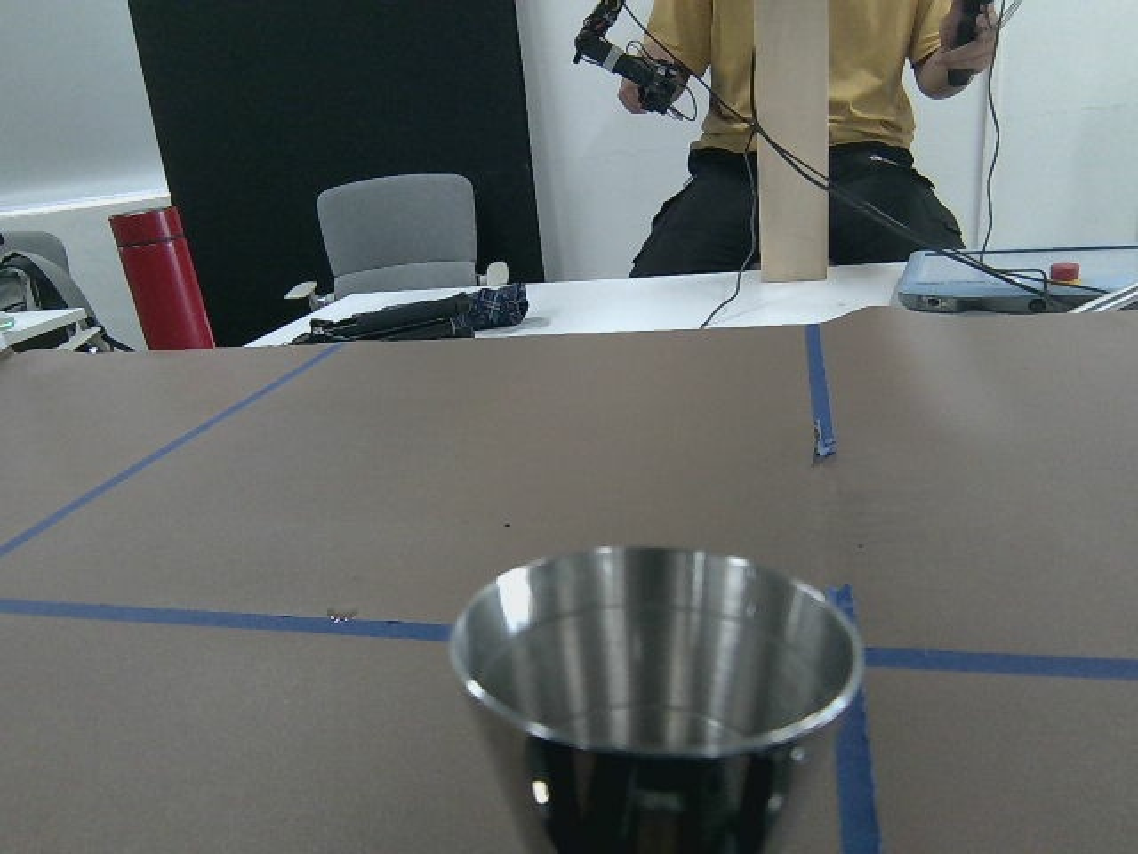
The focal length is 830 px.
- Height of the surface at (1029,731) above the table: 0.0 in.
